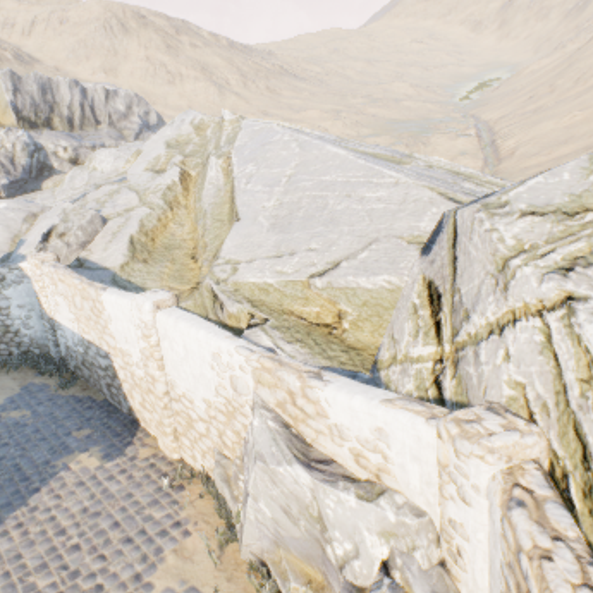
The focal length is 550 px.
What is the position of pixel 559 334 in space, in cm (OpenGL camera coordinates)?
(257, -36, -595)

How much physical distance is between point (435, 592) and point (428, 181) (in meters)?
9.11

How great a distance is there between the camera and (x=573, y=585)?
156 inches

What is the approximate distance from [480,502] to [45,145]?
107ft

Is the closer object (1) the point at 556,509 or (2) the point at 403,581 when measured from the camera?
(1) the point at 556,509

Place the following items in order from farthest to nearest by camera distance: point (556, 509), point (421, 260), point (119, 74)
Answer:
point (119, 74) > point (421, 260) > point (556, 509)

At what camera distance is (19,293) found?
15.0 meters

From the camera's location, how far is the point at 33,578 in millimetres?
8011

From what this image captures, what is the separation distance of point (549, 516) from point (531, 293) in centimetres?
260

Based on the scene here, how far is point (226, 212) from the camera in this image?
15922mm

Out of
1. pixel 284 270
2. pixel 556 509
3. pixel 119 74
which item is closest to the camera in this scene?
pixel 556 509

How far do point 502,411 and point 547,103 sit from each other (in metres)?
64.0

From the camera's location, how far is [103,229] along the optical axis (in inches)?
697

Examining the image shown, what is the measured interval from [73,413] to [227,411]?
19.0 ft

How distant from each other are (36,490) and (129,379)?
110 inches

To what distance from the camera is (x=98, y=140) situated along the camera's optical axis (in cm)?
3426

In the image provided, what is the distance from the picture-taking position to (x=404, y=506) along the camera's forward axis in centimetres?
617

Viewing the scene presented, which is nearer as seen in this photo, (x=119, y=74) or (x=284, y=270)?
(x=284, y=270)

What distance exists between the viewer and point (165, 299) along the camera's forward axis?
32.1 feet

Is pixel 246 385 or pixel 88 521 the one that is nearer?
pixel 246 385

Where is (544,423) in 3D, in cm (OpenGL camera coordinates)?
(240, -124, -593)

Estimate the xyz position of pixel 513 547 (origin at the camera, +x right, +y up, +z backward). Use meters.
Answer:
(1.60, -1.89, -4.53)

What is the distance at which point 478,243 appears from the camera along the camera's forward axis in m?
7.35
